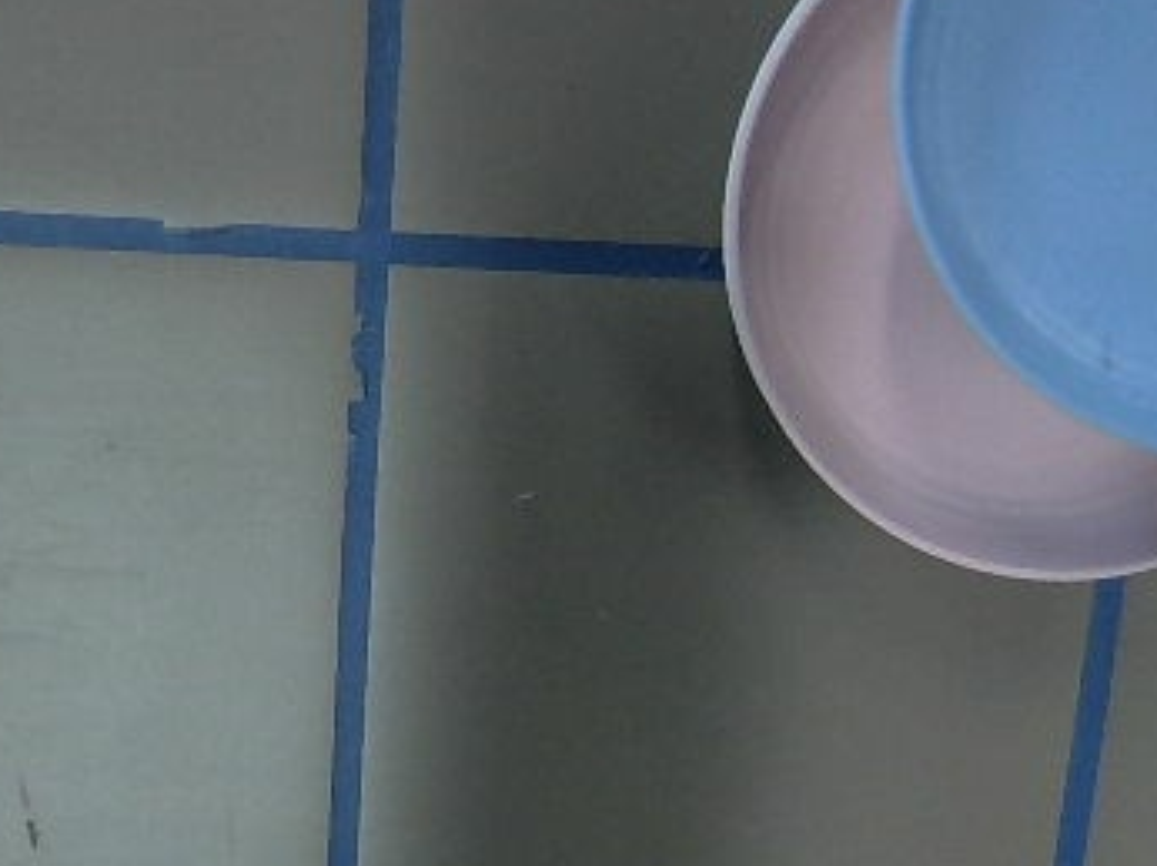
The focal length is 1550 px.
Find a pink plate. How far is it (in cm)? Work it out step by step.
Pixel: (894, 399)
Edge pixels: (778, 38), (1126, 569)
Size in pixels = sqrt((1126 - 778)**2 + (569 - 38)**2) = 635 px
True size ~ 18.8 cm
Distance = focal length * true size / size in pixels = 1550 * 18.8 / 635 = 45.9 cm
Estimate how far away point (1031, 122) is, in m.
0.421
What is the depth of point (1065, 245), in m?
0.430
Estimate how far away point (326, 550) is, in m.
0.497
